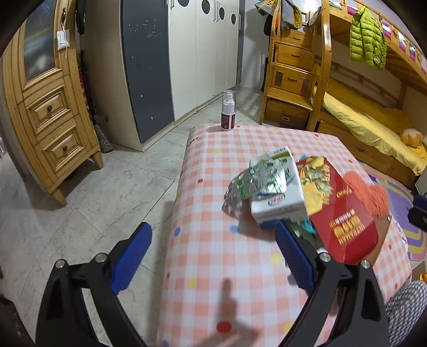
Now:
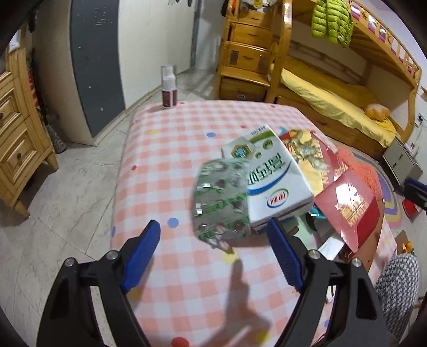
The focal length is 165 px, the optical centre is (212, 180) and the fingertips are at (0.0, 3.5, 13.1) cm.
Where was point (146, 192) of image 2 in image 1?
[211, 203]
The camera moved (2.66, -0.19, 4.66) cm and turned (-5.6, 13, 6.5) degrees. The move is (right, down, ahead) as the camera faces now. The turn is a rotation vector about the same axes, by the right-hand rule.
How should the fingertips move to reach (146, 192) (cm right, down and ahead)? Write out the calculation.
Same point in image 1: (211, 203)
Lens distortion: too large to triangulate
Estimated depth ≈ 18.2 cm
Right of the camera ≈ -7.8 cm
Down from the camera ≈ 1.4 cm
Offset = (right, down, depth) − fingertips = (-7.8, 1.4, 18.2) − (0.0, 3.5, 13.1) = (-7.8, -2.1, 5.1) cm
Would the fingertips close on that exact spot? no
